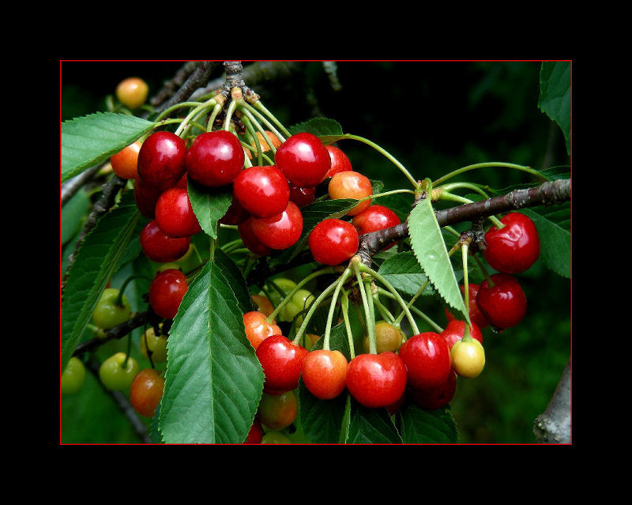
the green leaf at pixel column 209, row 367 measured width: 3.5 centimetres
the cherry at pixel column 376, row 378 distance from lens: 31.9 centimetres
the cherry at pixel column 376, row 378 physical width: 2.1 centimetres
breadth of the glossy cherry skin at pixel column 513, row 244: 2.2 centimetres
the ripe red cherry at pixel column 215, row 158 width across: 2.1 centimetres
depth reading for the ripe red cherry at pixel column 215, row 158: 32.4 centimetres
